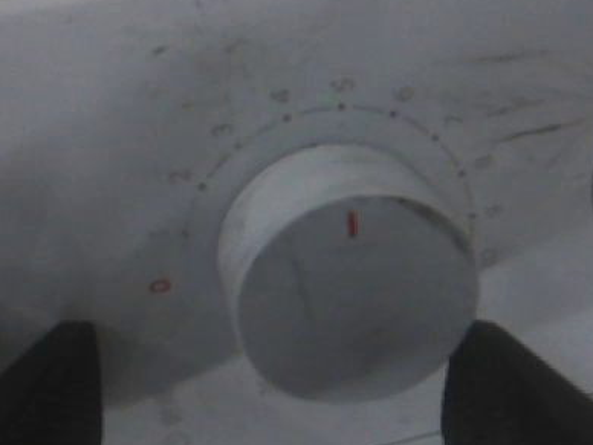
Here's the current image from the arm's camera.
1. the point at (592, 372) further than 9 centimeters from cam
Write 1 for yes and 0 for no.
1
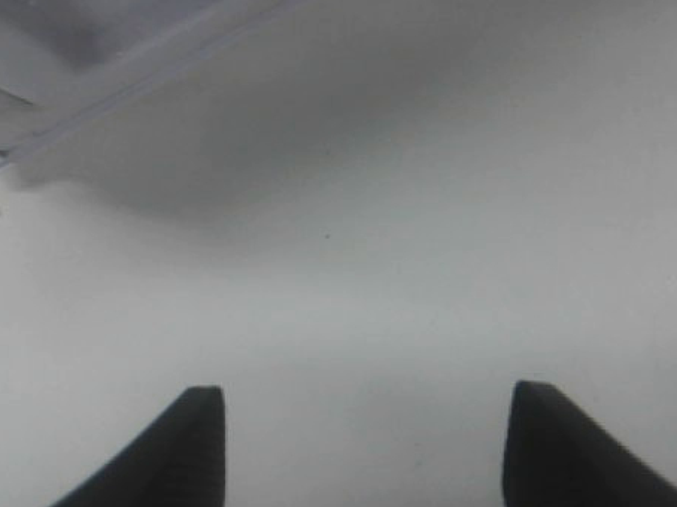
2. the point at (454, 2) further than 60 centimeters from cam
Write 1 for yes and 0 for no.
0
